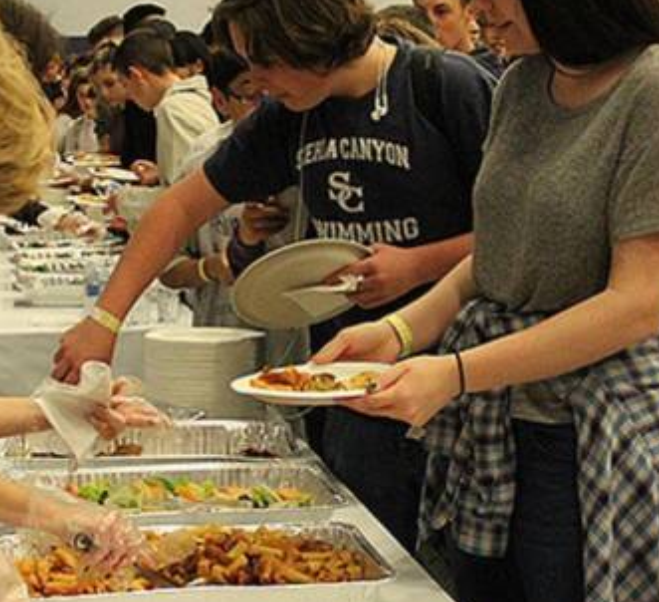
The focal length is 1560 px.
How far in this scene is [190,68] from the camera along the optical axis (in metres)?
5.88

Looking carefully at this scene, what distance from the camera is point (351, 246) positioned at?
99.8 inches

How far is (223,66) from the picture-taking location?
151 inches

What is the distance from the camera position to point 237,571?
197 centimetres

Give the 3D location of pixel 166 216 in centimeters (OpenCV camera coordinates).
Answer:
(-31, -16, 296)

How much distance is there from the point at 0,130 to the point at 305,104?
1.52 metres

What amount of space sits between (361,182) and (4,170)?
147 cm

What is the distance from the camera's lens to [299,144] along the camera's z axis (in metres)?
2.76

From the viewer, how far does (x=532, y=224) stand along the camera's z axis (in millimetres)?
2040

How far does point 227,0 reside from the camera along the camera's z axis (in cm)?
260

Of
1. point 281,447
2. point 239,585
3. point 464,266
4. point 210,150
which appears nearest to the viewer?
point 239,585

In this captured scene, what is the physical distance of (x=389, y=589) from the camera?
2.06 metres

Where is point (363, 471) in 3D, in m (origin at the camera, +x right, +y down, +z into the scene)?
(0.06, 0.29, 2.62)

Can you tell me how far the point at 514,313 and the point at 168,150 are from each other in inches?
115

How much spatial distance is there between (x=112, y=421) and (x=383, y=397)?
1.88 ft

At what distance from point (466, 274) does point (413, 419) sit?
0.38 m

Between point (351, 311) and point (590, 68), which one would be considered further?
point (351, 311)

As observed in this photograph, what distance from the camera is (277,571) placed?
1973mm

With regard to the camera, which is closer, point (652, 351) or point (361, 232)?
point (652, 351)

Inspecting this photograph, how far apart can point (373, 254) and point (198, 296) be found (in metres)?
1.26

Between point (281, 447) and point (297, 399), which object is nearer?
point (297, 399)

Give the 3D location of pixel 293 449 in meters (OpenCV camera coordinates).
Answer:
(-0.06, 0.26, 2.74)

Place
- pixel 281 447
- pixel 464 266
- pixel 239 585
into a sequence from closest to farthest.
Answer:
1. pixel 239 585
2. pixel 464 266
3. pixel 281 447
